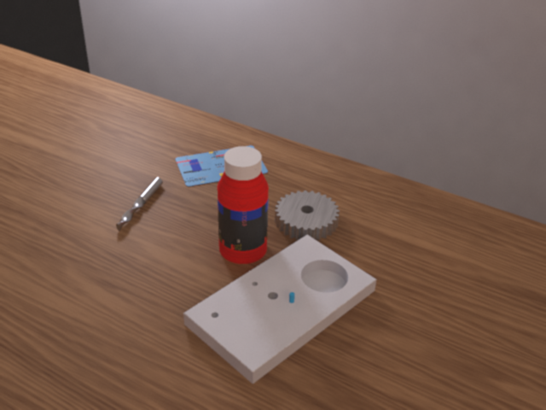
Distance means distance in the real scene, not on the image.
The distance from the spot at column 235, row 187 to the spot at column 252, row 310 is 9.8 centimeters.
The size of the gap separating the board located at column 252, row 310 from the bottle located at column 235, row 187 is 1.5 centimeters.
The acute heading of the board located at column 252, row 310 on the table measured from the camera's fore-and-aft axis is 45 degrees.
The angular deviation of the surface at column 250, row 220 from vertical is 0 degrees.
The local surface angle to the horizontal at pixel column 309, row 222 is 0 degrees.
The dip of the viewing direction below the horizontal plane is 37 degrees.
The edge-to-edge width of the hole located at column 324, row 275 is 3.9 centimeters.
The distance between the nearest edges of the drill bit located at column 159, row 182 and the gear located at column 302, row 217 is 12.0 centimeters.
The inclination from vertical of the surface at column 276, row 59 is 0 degrees.
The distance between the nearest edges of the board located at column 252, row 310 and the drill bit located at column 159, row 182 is 12.8 centimeters.
